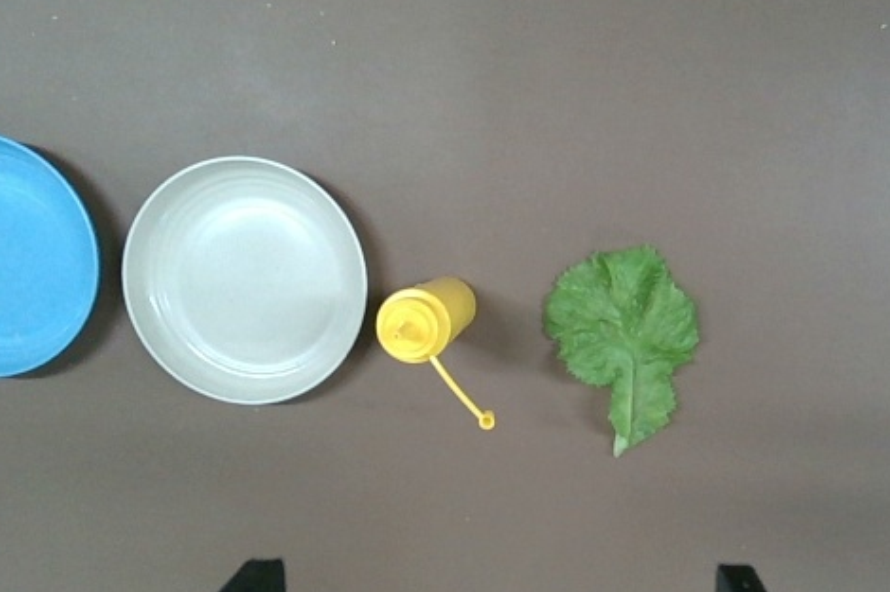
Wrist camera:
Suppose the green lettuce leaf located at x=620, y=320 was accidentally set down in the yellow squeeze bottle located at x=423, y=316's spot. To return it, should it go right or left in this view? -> right
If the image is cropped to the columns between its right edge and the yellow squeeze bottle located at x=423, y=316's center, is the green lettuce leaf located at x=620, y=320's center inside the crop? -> yes
